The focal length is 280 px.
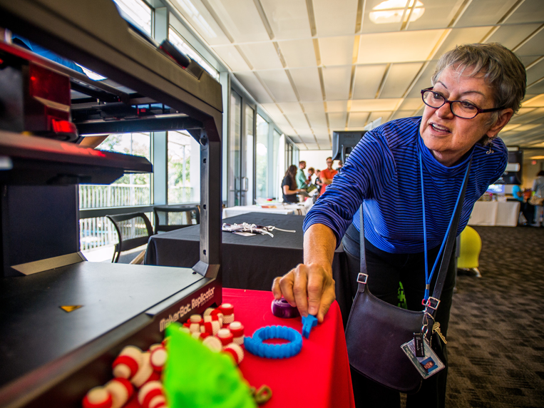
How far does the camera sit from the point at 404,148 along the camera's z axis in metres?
0.94

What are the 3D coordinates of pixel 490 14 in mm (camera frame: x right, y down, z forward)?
(2536, -2195, 3247)

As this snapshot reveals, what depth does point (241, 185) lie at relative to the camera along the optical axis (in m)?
6.06

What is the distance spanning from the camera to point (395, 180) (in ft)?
3.06

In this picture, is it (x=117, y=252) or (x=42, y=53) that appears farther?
(x=117, y=252)

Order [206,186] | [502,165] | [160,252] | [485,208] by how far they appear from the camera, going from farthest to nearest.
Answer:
1. [485,208]
2. [160,252]
3. [502,165]
4. [206,186]

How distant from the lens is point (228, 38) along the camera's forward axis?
386 centimetres

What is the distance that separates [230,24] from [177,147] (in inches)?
69.5

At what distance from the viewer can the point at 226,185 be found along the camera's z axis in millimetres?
5202

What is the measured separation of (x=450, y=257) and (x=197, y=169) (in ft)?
13.4

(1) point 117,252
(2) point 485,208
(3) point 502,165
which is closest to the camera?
(3) point 502,165

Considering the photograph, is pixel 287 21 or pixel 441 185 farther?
pixel 287 21

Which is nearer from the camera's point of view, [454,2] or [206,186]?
[206,186]

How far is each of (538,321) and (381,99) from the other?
17.2ft

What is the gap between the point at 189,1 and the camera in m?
3.05

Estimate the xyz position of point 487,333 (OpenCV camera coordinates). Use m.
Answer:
(1.54, 0.92, 2.03)

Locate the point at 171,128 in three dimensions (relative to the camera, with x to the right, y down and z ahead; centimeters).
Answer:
(-23, -17, 63)

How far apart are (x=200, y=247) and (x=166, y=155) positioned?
3299 mm

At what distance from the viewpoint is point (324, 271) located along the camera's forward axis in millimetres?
604

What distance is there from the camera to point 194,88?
1.65 ft

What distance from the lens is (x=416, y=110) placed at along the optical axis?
714 centimetres

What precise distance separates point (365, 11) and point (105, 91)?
3.60m

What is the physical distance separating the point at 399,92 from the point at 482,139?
564 cm
